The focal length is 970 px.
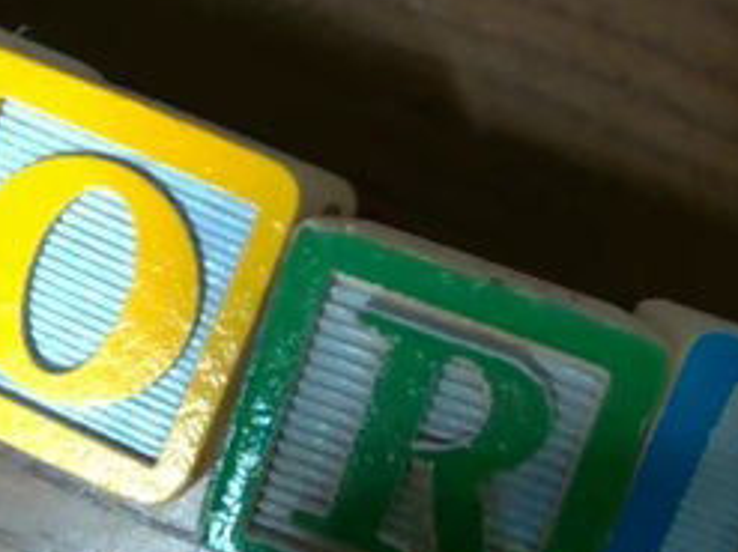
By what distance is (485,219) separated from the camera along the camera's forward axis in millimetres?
103

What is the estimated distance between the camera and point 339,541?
7.6 cm

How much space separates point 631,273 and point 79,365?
0.184 feet

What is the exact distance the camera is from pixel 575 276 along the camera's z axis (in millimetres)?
102

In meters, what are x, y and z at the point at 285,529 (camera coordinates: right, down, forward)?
(-0.007, 0.021, 0.077)

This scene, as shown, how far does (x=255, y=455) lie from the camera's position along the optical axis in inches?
3.00

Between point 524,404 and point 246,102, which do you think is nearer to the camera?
point 524,404

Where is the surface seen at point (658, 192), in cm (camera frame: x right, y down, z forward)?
(3.0, -0.8, 10.0)

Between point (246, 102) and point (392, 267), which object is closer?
point (392, 267)

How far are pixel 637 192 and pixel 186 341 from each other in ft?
0.16

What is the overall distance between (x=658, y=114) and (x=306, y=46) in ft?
0.12

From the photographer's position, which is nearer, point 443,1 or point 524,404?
point 524,404

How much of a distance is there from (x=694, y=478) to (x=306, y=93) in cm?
5.7

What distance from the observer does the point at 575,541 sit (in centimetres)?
7.3

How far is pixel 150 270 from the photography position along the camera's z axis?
7.7cm

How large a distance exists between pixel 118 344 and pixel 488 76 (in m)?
0.05

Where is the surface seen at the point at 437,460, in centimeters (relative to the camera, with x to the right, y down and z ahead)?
(0.5, 1.4, 7.4)

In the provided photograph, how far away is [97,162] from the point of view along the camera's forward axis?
77 mm

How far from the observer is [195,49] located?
10.6cm

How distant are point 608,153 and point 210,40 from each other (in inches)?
1.71

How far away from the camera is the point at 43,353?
7.9 cm
